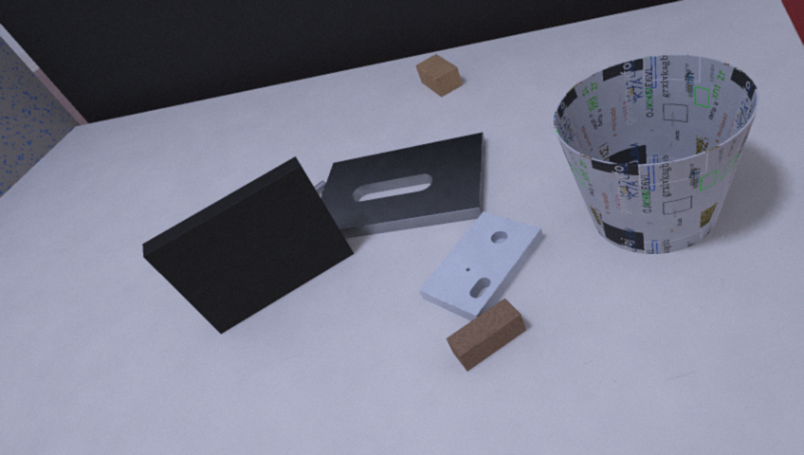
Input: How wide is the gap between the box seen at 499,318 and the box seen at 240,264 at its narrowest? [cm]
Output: 18.3 centimeters.
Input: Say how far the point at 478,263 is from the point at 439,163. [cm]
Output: 17.1 centimeters.
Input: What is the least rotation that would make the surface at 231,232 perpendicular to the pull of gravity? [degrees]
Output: 90°.
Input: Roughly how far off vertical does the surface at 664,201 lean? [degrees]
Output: 9°.
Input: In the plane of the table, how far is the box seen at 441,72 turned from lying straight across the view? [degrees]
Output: 65°.
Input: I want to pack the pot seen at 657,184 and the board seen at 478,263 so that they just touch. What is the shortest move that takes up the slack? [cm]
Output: 4.5 centimeters.
